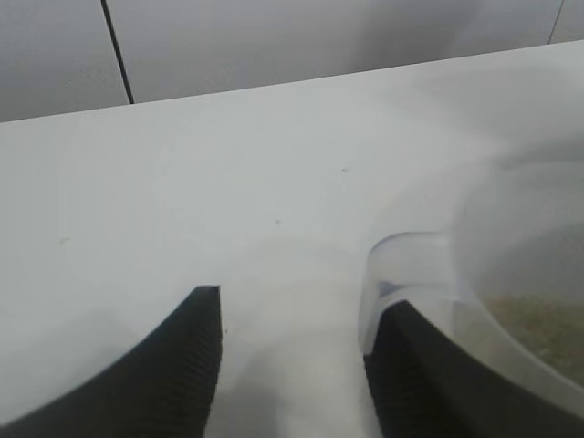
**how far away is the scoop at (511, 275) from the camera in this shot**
20.3 centimetres.

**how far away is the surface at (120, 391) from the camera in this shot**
7.1 centimetres.

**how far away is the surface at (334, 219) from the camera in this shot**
23.3 centimetres.

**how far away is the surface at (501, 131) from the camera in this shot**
29.4 centimetres.

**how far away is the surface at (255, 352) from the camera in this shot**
17.9 centimetres.

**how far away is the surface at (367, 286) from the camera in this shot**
20.2 centimetres.

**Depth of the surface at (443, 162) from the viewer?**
27.0 centimetres.

